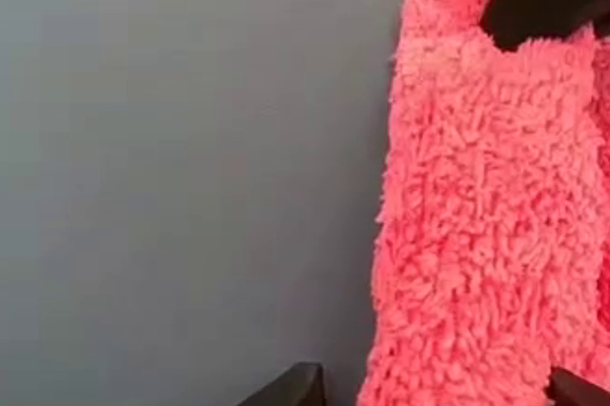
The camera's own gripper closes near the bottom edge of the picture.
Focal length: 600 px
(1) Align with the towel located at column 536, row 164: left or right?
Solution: Right.
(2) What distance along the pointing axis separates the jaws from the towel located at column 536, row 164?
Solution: 2.3 centimetres.
